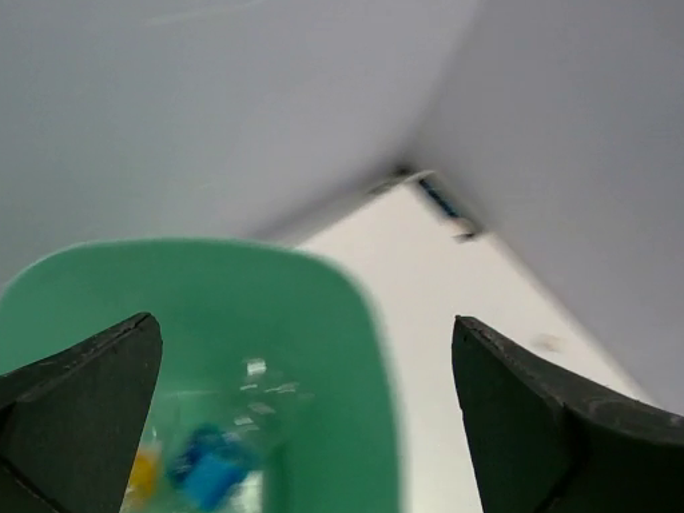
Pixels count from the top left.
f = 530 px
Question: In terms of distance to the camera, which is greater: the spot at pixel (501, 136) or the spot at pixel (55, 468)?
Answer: spot at pixel (501, 136)

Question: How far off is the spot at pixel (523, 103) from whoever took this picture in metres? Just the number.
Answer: 0.558

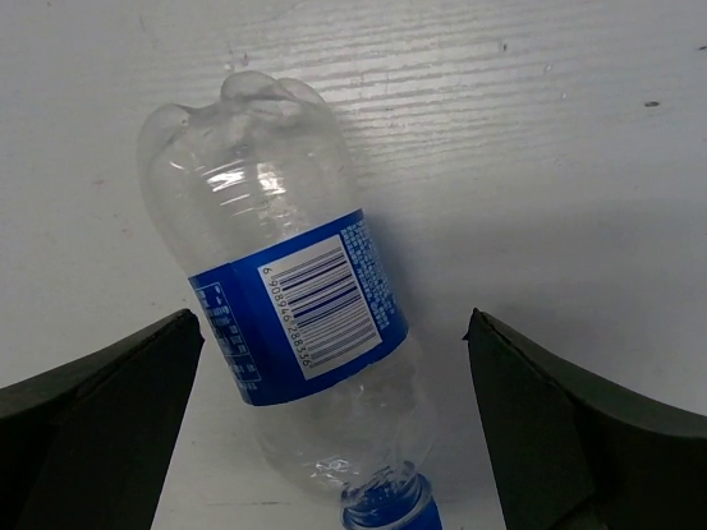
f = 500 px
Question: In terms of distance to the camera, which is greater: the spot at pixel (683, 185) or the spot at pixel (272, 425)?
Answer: spot at pixel (683, 185)

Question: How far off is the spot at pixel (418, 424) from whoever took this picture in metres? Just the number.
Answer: 0.160

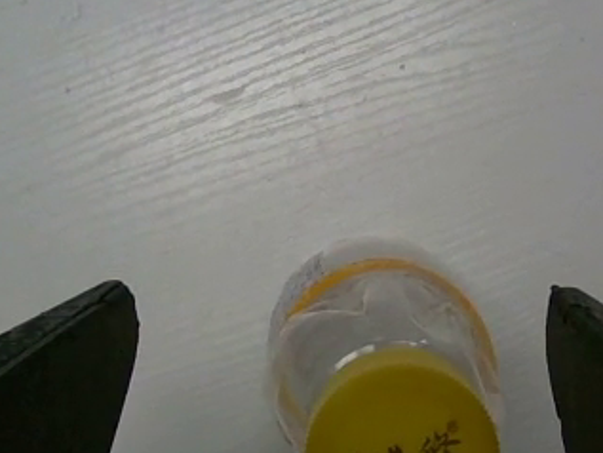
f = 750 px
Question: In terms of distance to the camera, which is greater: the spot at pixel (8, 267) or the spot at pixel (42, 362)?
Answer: spot at pixel (8, 267)

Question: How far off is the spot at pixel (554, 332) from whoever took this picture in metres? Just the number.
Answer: 0.139

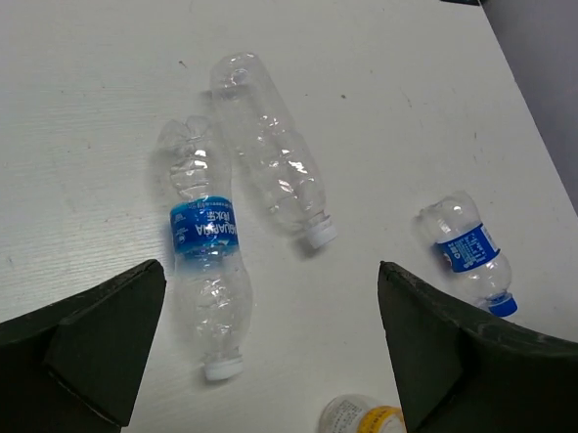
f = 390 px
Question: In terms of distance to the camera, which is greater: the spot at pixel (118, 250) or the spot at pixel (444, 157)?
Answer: spot at pixel (444, 157)

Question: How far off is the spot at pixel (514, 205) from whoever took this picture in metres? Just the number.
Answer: 0.581

